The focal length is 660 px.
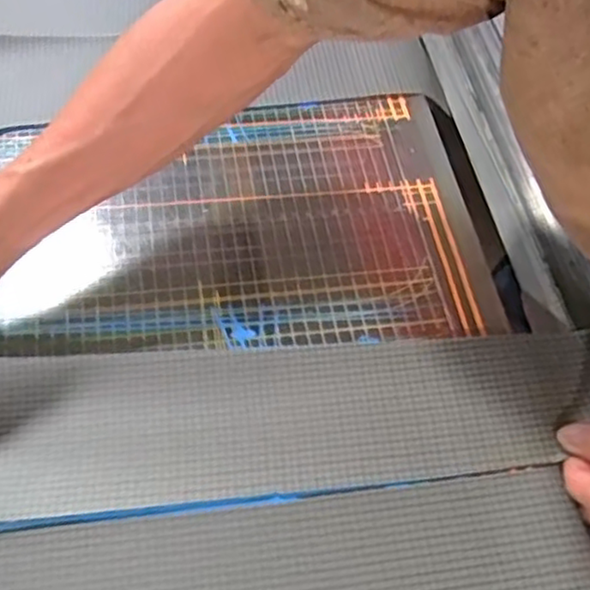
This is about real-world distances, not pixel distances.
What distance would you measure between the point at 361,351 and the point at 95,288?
181 millimetres

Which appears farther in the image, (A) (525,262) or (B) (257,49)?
(A) (525,262)

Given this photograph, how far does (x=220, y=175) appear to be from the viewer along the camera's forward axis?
489mm

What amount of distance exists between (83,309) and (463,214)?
0.931ft

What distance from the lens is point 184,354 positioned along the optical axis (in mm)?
421

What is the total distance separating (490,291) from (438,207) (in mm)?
73

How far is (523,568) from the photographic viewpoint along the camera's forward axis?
0.398m

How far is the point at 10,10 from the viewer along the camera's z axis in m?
0.523

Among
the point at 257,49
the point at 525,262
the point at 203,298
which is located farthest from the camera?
the point at 525,262

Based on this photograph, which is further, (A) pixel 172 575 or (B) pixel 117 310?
(B) pixel 117 310

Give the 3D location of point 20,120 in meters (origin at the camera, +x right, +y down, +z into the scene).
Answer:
(-0.210, -0.133, 0.480)

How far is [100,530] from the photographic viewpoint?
37.1cm

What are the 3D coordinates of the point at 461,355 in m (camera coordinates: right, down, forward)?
(0.106, 0.038, 0.449)

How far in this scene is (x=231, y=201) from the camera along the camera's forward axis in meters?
0.479

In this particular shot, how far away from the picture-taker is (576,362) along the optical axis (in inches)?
18.04

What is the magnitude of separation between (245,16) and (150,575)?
308mm

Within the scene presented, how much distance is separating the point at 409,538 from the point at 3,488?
0.760 ft

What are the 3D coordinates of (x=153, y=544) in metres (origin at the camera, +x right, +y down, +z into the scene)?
(-0.079, 0.137, 0.374)

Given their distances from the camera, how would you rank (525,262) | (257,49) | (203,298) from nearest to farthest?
(257,49) → (203,298) → (525,262)

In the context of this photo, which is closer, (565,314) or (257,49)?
(257,49)

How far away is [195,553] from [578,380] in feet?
0.865

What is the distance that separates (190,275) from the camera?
1.477 feet

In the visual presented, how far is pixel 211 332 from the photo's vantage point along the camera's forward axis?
1.427 ft
